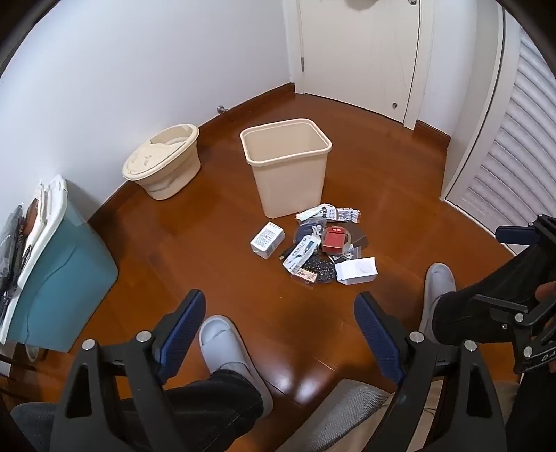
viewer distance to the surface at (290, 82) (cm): 129.3
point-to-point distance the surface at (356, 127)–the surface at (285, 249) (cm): 86.7
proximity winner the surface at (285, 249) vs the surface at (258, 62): surface at (285, 249)
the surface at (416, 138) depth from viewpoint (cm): 96.8
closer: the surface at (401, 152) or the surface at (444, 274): surface at (444, 274)
